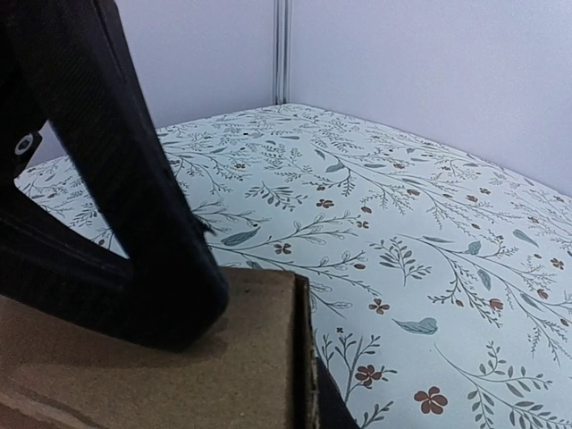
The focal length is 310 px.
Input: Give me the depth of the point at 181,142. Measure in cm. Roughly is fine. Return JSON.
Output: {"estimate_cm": 45}
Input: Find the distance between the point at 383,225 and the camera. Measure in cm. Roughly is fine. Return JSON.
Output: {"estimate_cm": 25}
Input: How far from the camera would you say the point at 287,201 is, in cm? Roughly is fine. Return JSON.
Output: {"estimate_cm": 29}
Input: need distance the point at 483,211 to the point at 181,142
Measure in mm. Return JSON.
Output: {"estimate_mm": 424}
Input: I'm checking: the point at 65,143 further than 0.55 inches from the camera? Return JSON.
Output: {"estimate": true}
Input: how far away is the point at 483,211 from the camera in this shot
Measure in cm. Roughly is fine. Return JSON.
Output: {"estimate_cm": 28}
